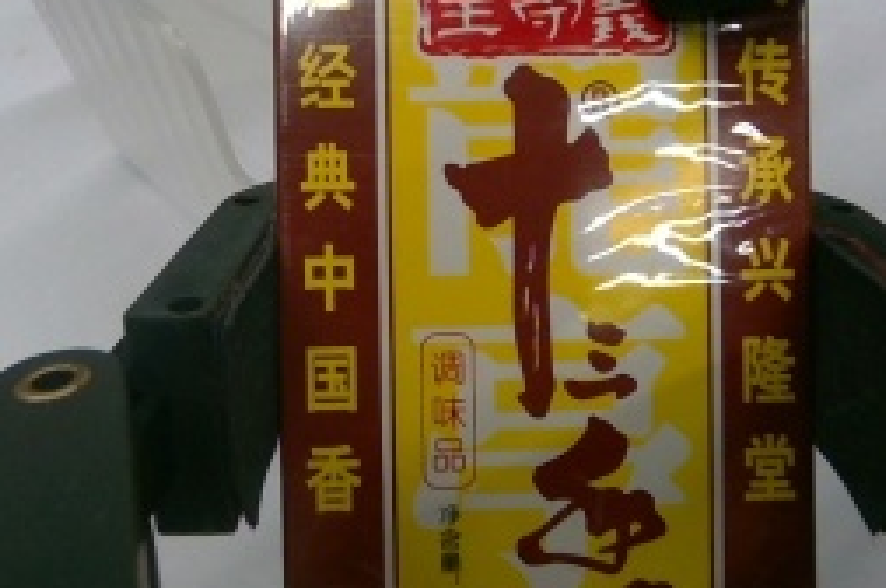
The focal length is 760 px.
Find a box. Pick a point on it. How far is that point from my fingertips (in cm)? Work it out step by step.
Where the fingertips would meet: pixel (523, 243), depth ≈ 11.4 cm
Box: pixel (544, 148), depth ≈ 8.3 cm
Ahead = object depth - fingertip depth = 8.3 - 11.4 = -3.1 cm
Right of the fingertips ≈ 0.0 cm
Down from the fingertips ≈ -1.2 cm
Distance = sqrt(ahead^2 + right^2 + down^2) = sqrt((-3.1)^2 + 0.0^2 + (-1.2)^2) = 3.3 cm
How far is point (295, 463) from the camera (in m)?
0.083
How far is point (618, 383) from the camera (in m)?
0.083
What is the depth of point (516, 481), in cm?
8.4
